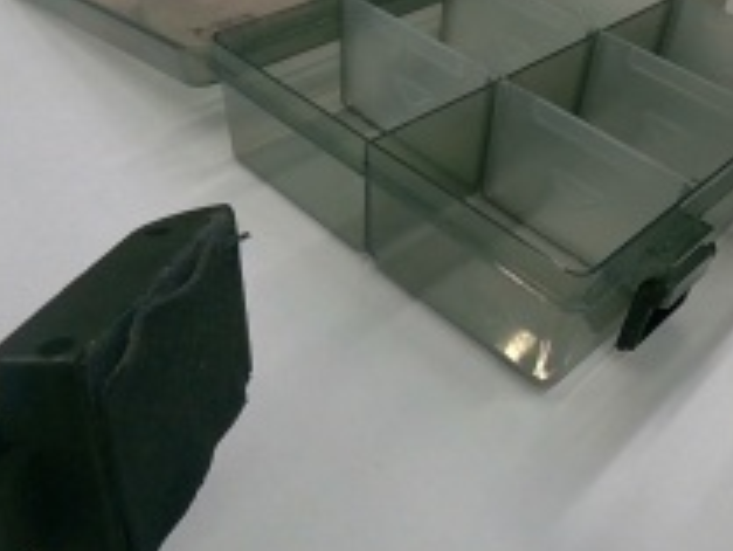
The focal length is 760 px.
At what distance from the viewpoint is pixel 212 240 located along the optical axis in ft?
0.309

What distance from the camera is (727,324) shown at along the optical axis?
0.202m

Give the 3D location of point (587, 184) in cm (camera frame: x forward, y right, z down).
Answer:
(20.1, 6.0, -2.5)

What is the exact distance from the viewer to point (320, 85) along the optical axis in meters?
0.259

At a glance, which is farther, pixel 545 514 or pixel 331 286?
pixel 331 286

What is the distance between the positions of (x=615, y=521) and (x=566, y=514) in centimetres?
1.1

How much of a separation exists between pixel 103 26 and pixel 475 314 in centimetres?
17.9

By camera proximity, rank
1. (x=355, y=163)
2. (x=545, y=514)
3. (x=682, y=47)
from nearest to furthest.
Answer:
(x=545, y=514) < (x=355, y=163) < (x=682, y=47)

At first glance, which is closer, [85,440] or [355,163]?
[85,440]

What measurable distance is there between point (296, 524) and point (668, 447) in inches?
3.45

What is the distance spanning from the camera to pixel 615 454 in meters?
0.172

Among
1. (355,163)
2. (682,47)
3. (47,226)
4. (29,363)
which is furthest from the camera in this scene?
(682,47)

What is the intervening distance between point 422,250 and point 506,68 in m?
0.106

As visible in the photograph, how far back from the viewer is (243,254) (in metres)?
0.219

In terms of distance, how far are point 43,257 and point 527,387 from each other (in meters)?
0.132

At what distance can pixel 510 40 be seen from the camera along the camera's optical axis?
0.855 feet

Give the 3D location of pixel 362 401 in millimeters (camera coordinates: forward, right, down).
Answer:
(183, 0, 30)

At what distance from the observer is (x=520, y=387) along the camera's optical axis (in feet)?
0.610

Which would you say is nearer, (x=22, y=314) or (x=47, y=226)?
(x=22, y=314)

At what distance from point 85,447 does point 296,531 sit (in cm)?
9.4

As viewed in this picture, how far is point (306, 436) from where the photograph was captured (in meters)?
0.176

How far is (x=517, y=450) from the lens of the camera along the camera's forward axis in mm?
173

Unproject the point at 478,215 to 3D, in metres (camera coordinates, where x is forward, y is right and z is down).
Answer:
(0.167, 0.025, -0.013)
